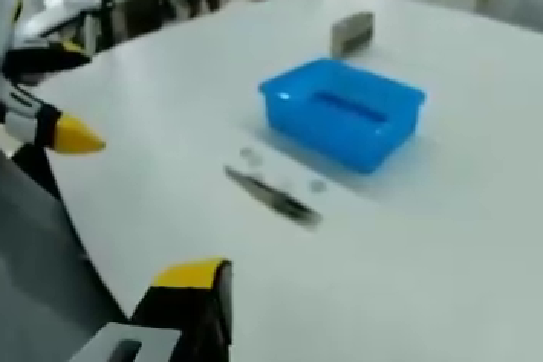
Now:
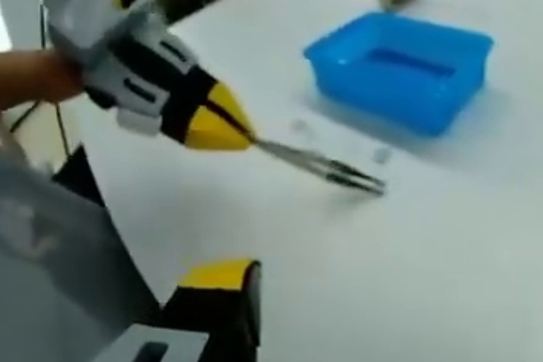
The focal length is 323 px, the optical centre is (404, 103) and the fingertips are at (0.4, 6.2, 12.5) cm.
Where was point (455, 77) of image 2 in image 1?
[389, 123]
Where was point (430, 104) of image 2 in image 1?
[364, 145]
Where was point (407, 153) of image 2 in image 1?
[341, 186]
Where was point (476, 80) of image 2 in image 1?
[408, 128]
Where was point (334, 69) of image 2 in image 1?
[282, 105]
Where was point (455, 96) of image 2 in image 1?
[387, 141]
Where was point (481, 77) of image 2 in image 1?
[412, 126]
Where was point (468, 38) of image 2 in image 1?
[405, 91]
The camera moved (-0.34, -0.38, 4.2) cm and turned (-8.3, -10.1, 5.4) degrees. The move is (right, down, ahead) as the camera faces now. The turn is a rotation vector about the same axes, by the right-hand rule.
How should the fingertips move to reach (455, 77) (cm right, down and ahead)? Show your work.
Match in image 1: (389, 123)
Lens distortion: small
With the camera's turn undone = (389, 123) rotated by (8.3, 10.1, -5.4) degrees = (446, 75)
Disparity in x = 446 - 455 = -9 px, too small to triangulate
Estimated depth ~ 27.1 cm
Right of the camera = (x - centre x) * depth / focal length = (455 - 404) * 27.1 / 323 = 4.3 cm
Down from the camera = (y - centre y) * depth / focal length = (77 - 103) * 27.1 / 323 = -2.2 cm
Offset = (right, down, depth) - fingertips = (4.3, -2.2, 27.1) - (0.4, 6.2, 12.5) = (3.9, -8.4, 14.6) cm
If I closed now, would that point be between the fingertips? no
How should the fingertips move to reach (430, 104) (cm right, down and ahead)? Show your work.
Match in image 1: (364, 145)
Lens distortion: small
With the camera's turn undone = (364, 145) rotated by (8.3, 10.1, -5.4) degrees = (423, 99)
Disparity in x = 423 - 430 = -7 px, too small to triangulate
Estimated depth ~ 26.8 cm
Right of the camera = (x - centre x) * depth / focal length = (430 - 404) * 26.8 / 323 = 2.2 cm
Down from the camera = (y - centre y) * depth / focal length = (104 - 103) * 26.8 / 323 = 0.1 cm
Offset = (right, down, depth) - fingertips = (2.2, 0.1, 26.8) - (0.4, 6.2, 12.5) = (1.8, -6.1, 14.3) cm
If I closed now, would that point be between the fingertips? no
